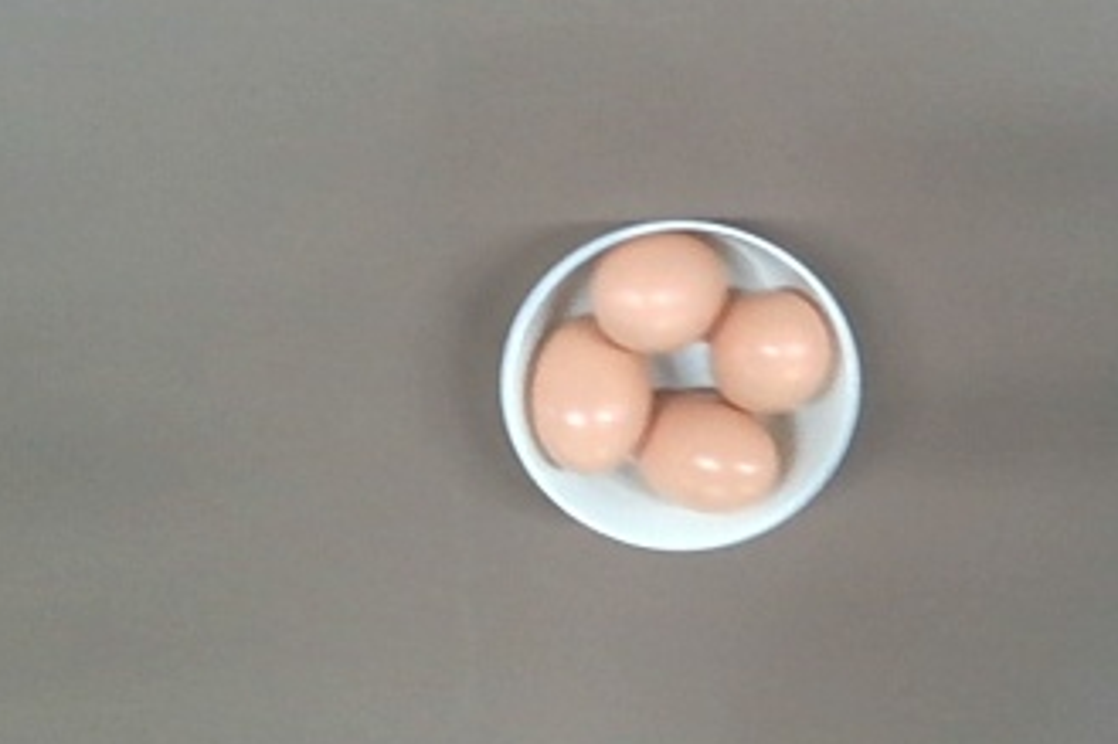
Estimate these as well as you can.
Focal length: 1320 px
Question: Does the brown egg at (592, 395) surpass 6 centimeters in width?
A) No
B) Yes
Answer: A)

